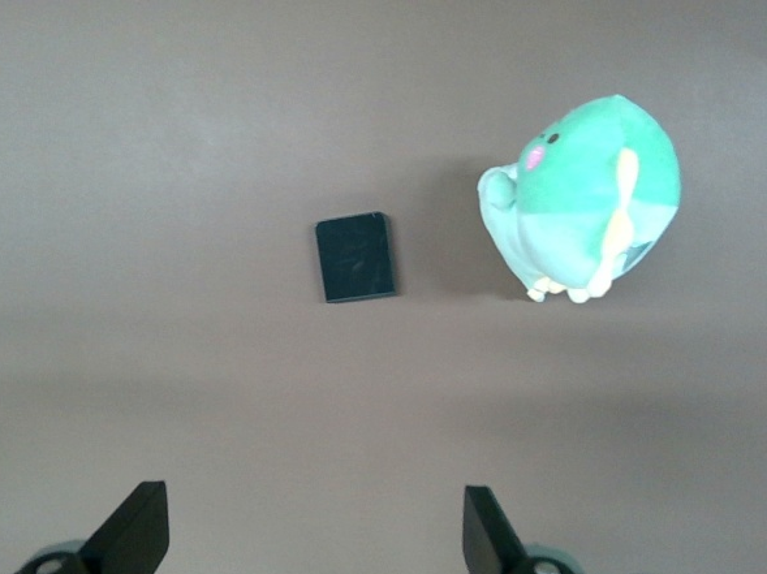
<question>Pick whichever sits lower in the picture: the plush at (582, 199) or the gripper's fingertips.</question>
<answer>The gripper's fingertips.</answer>
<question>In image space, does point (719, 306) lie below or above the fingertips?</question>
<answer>Above.</answer>
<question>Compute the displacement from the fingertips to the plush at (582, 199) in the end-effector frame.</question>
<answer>Right: 15.9 cm, up: 11.4 cm, forward: 17.0 cm.</answer>
